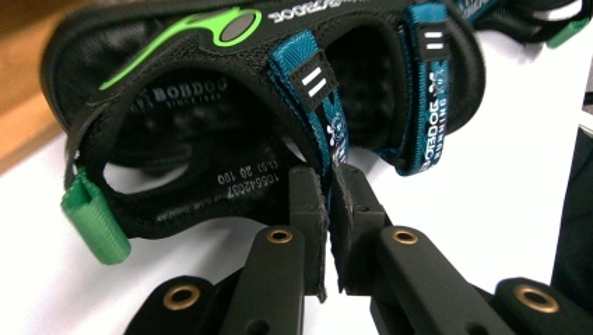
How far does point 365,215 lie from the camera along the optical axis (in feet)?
0.246

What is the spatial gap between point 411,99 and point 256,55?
0.068 m

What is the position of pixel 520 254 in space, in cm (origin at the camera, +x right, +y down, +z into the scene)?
(11.8, 4.6, 15.9)

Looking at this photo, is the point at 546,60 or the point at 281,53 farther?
the point at 546,60

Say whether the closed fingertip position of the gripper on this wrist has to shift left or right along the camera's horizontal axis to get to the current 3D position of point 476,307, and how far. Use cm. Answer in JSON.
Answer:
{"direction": "right", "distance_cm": 2.0}

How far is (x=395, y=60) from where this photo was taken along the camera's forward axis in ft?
0.397

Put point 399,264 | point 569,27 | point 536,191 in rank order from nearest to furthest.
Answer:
point 399,264 → point 536,191 → point 569,27

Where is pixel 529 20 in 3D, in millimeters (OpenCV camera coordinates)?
(186, -118, 241)

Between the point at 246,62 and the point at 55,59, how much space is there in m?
0.073

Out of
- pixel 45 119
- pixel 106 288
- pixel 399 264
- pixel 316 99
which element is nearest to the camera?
pixel 399 264

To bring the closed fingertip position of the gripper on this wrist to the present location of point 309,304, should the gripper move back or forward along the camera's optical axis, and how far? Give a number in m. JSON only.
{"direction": "forward", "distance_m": 0.024}

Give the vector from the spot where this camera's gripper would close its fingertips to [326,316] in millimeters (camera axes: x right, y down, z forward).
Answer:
(4, 59, 22)

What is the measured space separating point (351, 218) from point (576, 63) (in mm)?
291

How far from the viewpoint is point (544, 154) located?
19.4 cm

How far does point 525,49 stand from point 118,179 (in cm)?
31.1

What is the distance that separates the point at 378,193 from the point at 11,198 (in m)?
0.179

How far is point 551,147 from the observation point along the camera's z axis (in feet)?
0.650

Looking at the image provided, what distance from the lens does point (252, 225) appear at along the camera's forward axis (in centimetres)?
15.1

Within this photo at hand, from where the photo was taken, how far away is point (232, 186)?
0.106m

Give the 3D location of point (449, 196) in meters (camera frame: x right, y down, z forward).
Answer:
(0.087, 0.016, 0.171)

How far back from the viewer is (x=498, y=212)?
17.0 cm

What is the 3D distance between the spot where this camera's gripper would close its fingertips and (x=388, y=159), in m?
0.050

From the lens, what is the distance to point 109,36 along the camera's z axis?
0.110 meters

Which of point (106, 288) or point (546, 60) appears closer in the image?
point (106, 288)

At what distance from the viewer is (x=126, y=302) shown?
128mm

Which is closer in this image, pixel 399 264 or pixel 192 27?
pixel 399 264

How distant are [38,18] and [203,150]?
171 mm
